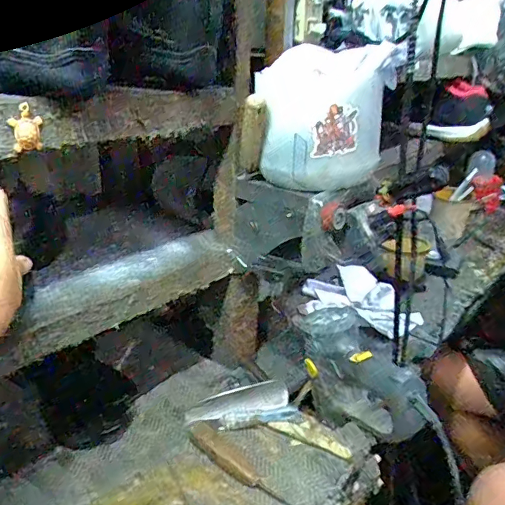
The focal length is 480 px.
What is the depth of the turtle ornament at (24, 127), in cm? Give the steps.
Edge pixels: (24, 101), (24, 151)
Actual span ≈ 4.0 cm
Span in the image = 151 − 101 = 50 px
Depth = focal length × actual span ÷ span in the image = 480 × 4.0 ÷ 50 = 38.4 cm
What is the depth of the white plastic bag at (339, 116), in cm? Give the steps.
Edge pixels: (254, 87), (396, 87)
Actual span ≈ 16.3 cm
Span in the image = 396 − 254 = 142 px
Depth = focal length × actual span ÷ span in the image = 480 × 16.3 ÷ 142 = 55.1 cm
